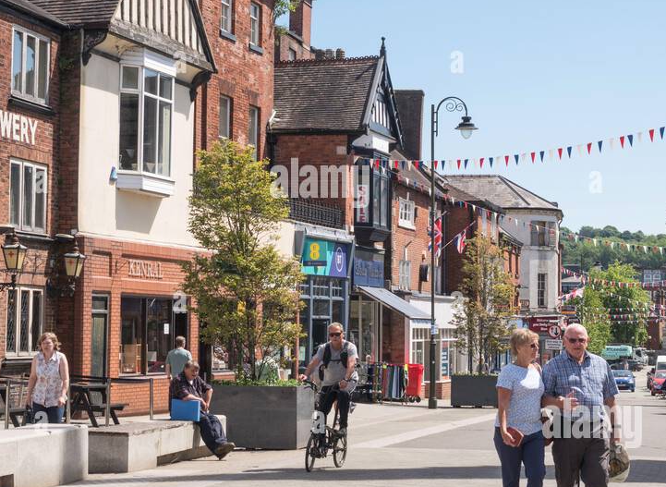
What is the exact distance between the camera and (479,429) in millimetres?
29721

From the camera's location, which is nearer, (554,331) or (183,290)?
(183,290)

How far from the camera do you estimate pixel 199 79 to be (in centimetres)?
3271

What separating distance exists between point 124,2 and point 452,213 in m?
35.7

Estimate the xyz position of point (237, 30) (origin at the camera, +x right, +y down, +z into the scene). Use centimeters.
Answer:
(-252, -563, 3685)

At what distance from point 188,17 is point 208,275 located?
7956mm

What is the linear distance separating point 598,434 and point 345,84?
3307 centimetres

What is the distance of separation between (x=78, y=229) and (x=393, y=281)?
22558 mm

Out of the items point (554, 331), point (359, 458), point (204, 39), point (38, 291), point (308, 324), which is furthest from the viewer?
point (554, 331)

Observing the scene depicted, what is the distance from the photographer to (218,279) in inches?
1018

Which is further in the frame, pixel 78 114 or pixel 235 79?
pixel 235 79

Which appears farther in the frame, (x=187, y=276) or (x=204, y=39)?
(x=204, y=39)

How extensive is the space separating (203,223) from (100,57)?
15.9 ft

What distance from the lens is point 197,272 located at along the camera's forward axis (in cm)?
2708

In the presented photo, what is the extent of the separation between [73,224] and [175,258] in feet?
14.9

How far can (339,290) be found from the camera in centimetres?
4359

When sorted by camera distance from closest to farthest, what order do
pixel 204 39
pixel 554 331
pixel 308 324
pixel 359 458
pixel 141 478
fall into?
pixel 141 478
pixel 359 458
pixel 204 39
pixel 308 324
pixel 554 331

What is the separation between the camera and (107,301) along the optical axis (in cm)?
2883

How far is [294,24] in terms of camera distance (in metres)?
55.2

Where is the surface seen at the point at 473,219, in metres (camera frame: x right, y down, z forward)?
(6.49, -1.11, 64.56)

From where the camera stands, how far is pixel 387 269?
48.1m

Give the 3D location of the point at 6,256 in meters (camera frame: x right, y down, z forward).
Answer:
(-5.87, 0.23, 24.98)

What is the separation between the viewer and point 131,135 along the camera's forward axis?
29685 millimetres
